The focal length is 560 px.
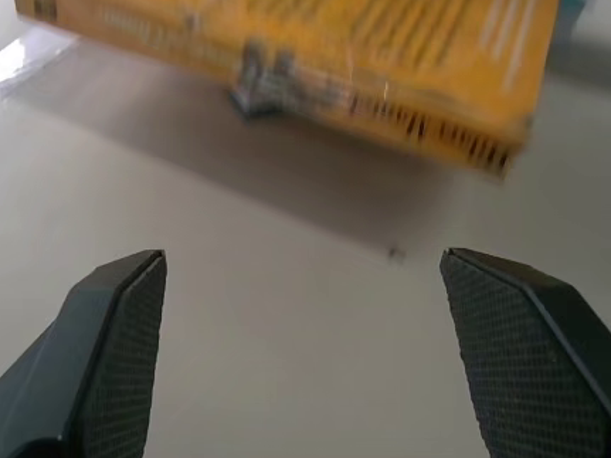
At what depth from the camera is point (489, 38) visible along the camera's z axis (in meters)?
0.267

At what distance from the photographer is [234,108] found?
0.295 metres

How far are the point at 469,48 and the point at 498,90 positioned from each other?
3.0 cm

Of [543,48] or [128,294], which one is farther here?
[543,48]

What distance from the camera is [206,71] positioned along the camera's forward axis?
25.2 cm

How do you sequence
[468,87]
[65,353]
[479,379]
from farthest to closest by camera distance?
[468,87] → [479,379] → [65,353]

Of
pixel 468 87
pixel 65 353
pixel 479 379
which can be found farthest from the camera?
pixel 468 87

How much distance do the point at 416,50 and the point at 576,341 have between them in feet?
0.675

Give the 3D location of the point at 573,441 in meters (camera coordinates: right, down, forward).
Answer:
(0.031, 0.025, 0.068)

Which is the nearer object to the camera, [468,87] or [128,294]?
[128,294]

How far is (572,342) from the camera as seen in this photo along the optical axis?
0.071m

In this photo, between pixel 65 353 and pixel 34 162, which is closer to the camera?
pixel 65 353

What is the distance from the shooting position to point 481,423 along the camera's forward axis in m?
0.091

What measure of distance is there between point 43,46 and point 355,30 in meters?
0.176

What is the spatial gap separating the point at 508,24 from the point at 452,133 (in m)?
0.085

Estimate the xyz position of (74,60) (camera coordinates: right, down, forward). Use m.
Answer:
(-0.128, -0.094, 0.297)

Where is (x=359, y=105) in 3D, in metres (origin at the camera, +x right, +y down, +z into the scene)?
(0.022, -0.051, 0.236)

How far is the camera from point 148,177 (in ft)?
0.820

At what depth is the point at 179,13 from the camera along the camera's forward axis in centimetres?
24.5

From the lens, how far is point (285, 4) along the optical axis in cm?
26.3

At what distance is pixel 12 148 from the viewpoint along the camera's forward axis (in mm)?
246

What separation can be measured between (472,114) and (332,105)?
0.185 feet
